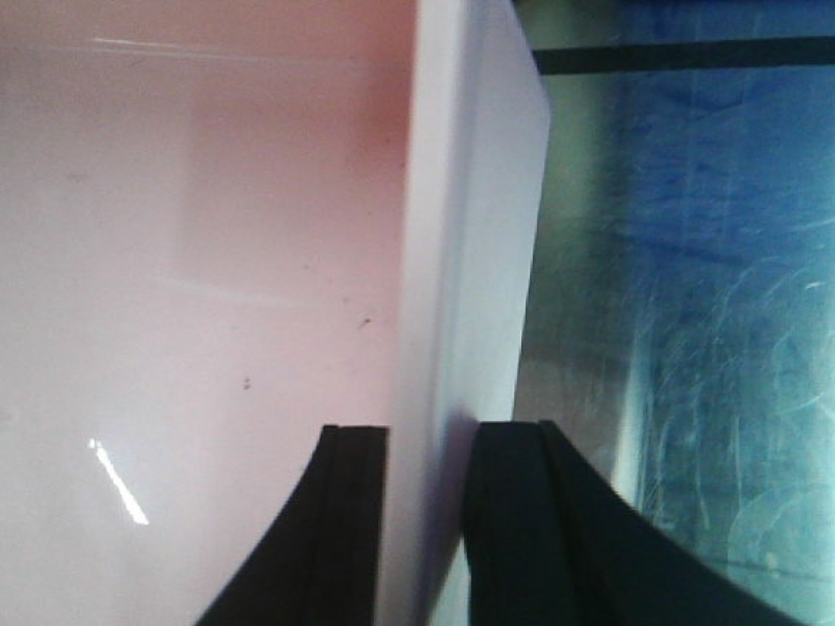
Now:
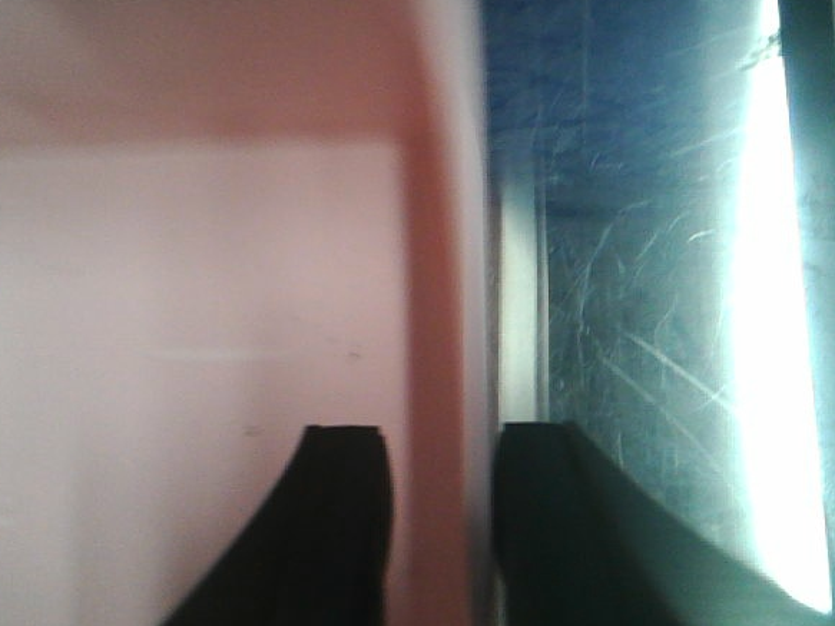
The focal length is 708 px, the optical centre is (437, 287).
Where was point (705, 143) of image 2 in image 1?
[826, 223]
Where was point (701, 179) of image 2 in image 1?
[820, 246]
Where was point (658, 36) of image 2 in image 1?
[796, 148]
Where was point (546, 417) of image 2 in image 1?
[682, 397]
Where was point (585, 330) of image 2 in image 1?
[719, 340]
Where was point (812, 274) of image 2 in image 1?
out of view
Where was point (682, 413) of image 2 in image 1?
[788, 408]
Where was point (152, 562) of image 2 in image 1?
hidden
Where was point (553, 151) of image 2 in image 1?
[710, 215]
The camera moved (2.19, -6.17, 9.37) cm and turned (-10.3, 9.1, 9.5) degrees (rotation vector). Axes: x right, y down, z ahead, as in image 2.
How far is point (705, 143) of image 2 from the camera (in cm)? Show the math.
Match in image 1: (826, 223)
Lens distortion: small
Corrected for the turn = (826, 223) rotated by (10.3, -9.1, -9.5) degrees = (677, 47)
Parallax in y = 47 - 143 = -96 px
Pixels from centre = 47 - 287 = -240 px
Depth = (focal length * move down - pixels from centre * move ahead) / parallax = (708 * (-6.17) - (-240) * 9.37) / (-96) = (-4368.36 - (-2248.8)) / (-96) = -2119.56 / (-96) = 22.1 cm
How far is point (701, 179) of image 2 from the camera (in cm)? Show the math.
Match in image 1: (820, 246)
Lens distortion: small
Corrected for the turn = (820, 246) rotated by (10.3, -9.1, -9.5) degrees = (674, 71)
Parallax in y = 71 - 179 = -108 px
Pixels from centre = 71 - 287 = -216 px
Depth = (focal length * move down - pixels from centre * move ahead) / parallax = (708 * (-6.17) - (-216) * 9.37) / (-108) = (-4368.36 - (-2023.92)) / (-108) = -2344.44 / (-108) = 21.7 cm
